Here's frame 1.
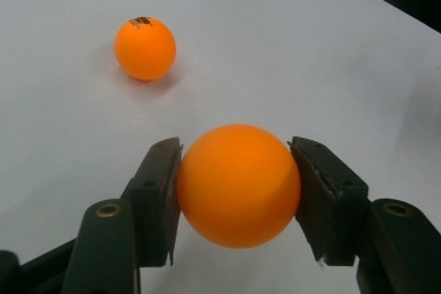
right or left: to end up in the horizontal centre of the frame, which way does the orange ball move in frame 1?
right
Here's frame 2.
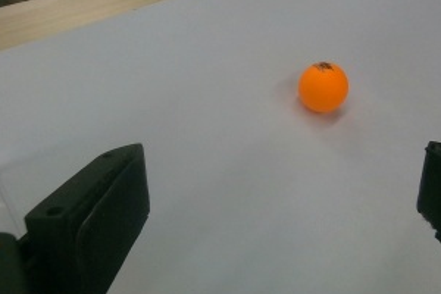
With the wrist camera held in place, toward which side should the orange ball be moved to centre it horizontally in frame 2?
left
